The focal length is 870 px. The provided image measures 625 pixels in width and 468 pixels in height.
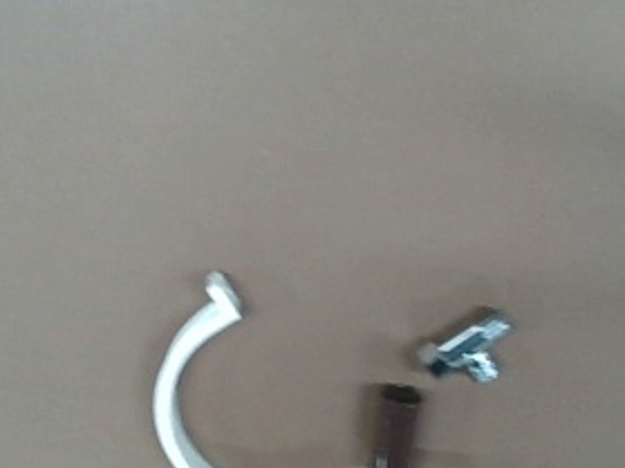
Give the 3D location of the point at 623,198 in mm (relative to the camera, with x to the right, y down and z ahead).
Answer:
(199, -23, 546)

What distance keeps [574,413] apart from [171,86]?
34.4cm

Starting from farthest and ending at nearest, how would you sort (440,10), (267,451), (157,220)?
1. (267,451)
2. (157,220)
3. (440,10)

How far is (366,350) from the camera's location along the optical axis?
576 mm

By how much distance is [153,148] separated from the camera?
54.4 centimetres

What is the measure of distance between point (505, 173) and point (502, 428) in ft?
0.59

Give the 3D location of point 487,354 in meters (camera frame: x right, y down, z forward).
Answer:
(0.115, 0.079, 0.559)

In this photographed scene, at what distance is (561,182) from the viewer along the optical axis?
21.43 inches

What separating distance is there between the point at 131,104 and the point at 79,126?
1.37 inches

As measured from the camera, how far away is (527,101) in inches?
20.93

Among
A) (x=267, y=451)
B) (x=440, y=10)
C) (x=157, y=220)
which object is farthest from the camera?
(x=267, y=451)

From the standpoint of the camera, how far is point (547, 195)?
0.55m

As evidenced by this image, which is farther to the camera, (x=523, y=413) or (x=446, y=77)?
(x=523, y=413)

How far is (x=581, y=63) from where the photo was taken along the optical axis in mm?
525

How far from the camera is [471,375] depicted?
56.5 cm

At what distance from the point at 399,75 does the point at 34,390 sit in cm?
31.7

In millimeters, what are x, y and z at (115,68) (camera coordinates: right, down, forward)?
(-116, -98, 531)

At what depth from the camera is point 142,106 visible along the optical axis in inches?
21.13

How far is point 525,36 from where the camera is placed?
1.710ft

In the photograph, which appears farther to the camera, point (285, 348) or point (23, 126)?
point (285, 348)

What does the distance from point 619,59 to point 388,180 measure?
15.8 cm

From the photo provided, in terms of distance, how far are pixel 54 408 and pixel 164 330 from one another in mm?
96
